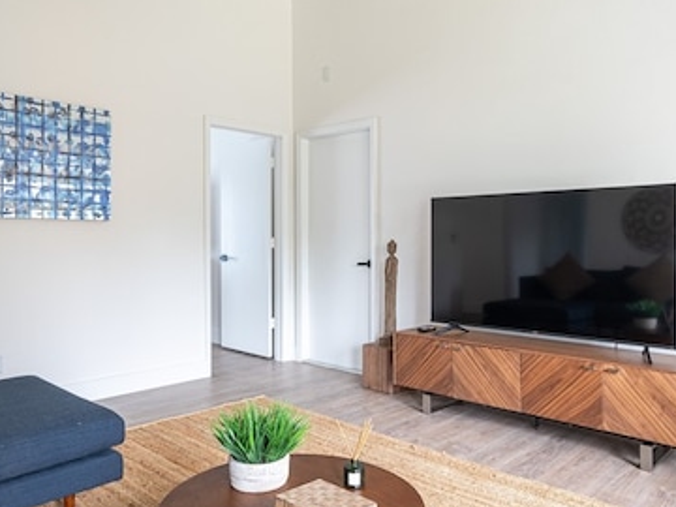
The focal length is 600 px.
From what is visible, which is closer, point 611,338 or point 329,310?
point 611,338

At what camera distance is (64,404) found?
2.41 m

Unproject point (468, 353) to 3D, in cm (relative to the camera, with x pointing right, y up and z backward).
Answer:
(79, -61, -367)

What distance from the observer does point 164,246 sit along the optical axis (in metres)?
4.52

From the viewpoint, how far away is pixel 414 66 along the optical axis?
4519 millimetres

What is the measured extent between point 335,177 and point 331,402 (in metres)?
1.97

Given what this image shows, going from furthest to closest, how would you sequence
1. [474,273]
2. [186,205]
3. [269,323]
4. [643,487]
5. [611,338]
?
[269,323], [186,205], [474,273], [611,338], [643,487]

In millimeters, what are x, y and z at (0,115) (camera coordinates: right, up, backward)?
(-2025, 830, -3619)

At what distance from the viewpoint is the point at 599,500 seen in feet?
8.59

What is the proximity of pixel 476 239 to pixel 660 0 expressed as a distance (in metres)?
1.72

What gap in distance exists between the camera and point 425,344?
12.9ft

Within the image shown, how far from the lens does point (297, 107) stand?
5.33m

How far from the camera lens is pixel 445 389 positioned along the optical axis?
3787mm

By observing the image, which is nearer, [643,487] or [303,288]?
[643,487]

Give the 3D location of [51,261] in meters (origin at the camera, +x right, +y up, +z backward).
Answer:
(-1.85, -0.05, -3.92)

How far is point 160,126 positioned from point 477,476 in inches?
127

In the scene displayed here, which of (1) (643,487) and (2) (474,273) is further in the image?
(2) (474,273)

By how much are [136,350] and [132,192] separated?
3.74ft

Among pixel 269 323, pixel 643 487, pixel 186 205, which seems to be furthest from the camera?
pixel 269 323

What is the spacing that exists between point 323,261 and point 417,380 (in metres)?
1.66

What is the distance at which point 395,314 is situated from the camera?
15.1 ft

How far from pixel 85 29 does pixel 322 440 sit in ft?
10.0

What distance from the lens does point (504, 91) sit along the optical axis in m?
4.05
